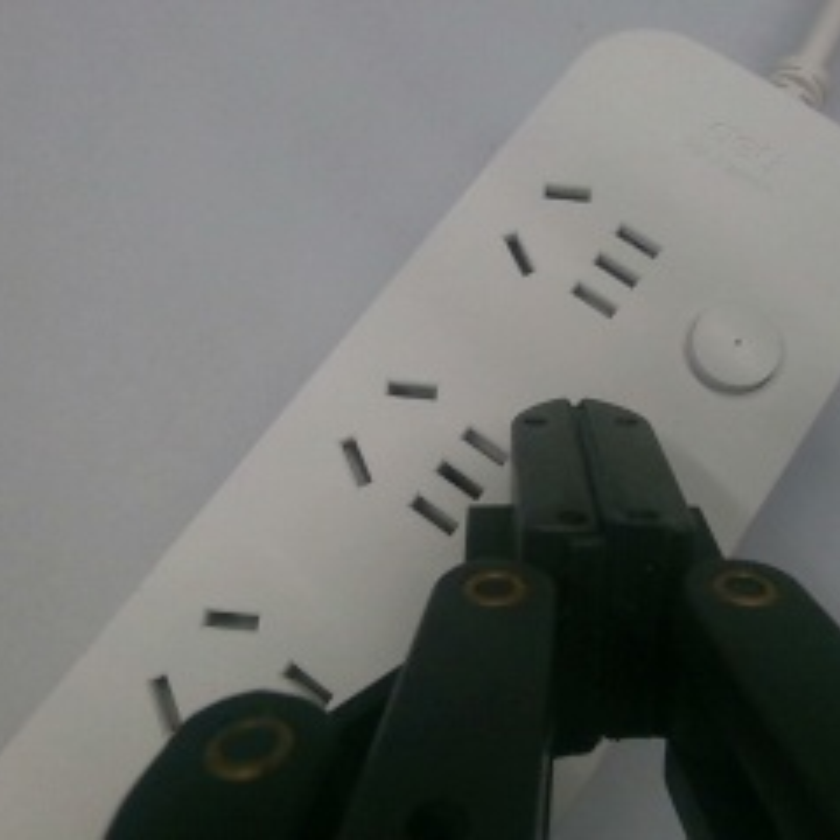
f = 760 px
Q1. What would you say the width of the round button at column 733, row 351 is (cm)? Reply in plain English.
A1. About 1.5 cm.

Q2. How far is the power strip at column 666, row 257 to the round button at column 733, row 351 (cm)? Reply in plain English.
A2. I'd say 1.9 cm.

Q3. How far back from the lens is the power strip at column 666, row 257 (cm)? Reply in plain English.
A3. Looks like 12.3 cm.

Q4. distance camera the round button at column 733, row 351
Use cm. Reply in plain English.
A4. 11.7 cm, roughly.

